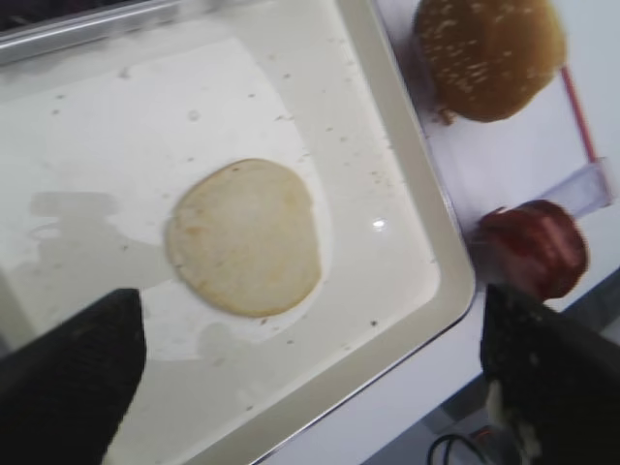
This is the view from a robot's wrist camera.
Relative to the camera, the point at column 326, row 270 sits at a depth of 29.8 centimetres.
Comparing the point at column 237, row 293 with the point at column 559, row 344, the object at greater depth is the point at column 237, row 293.
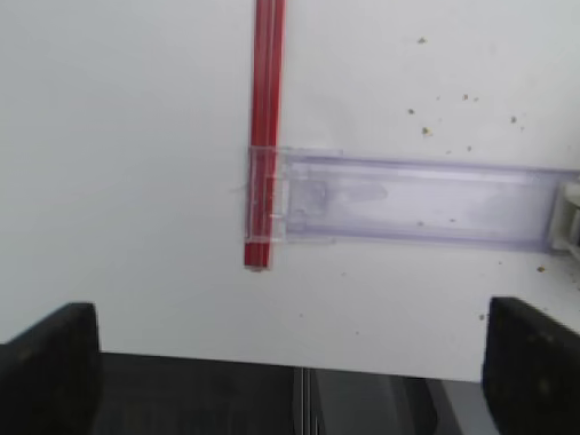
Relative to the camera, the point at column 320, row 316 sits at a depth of 24.4 centimetres.
